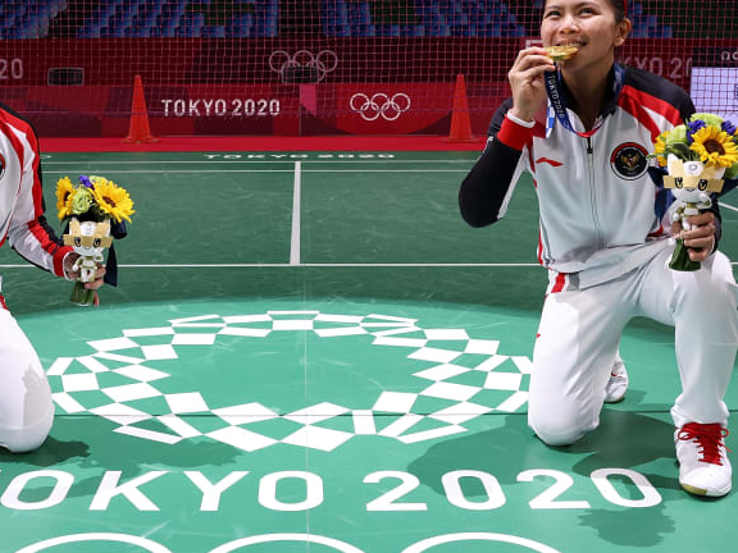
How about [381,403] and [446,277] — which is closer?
[381,403]

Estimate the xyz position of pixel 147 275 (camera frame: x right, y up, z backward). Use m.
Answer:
(-1.55, 0.00, -7.64)

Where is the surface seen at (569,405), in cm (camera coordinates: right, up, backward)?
(76, -49, -426)

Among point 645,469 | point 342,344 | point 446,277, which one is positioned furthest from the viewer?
point 446,277

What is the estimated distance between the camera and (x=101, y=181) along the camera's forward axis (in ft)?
13.6

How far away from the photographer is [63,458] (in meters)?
4.15

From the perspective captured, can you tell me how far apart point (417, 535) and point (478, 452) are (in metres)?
0.83

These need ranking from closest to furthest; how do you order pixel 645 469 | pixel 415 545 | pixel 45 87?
pixel 415 545 < pixel 645 469 < pixel 45 87

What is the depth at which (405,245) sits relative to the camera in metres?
8.99

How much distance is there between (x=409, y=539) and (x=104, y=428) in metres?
1.61

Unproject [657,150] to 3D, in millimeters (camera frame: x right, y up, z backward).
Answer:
(959, 421, -3733)

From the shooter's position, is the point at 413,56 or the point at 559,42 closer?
the point at 559,42

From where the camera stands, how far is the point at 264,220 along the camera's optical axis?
33.4 ft

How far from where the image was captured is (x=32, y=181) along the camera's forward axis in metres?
4.35

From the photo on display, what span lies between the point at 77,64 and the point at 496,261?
710 inches

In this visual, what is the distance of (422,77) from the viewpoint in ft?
82.8

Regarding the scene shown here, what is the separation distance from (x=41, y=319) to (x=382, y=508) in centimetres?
332

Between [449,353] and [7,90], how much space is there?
17.3 metres

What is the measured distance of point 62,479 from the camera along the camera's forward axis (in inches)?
155

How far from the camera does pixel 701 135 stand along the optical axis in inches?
143

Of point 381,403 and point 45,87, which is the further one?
point 45,87

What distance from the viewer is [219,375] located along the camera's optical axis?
527cm

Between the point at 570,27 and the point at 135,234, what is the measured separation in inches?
239
